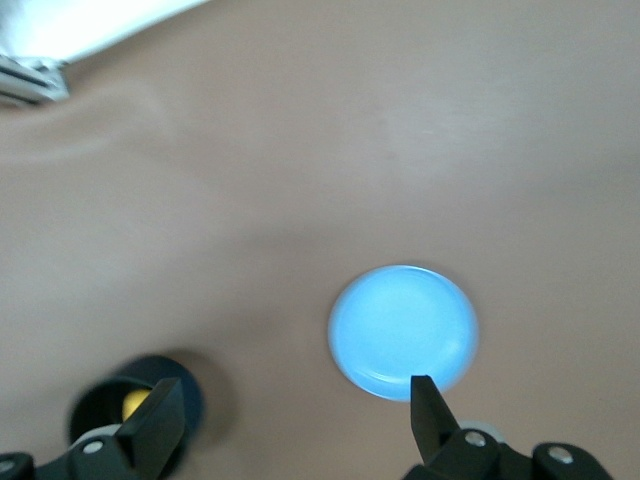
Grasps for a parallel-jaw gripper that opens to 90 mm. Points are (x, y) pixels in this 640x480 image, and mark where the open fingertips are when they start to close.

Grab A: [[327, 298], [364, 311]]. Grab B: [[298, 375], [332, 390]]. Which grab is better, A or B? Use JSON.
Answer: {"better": "A", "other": "misses"}

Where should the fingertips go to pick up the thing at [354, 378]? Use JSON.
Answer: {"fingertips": [[323, 309], [360, 323]]}

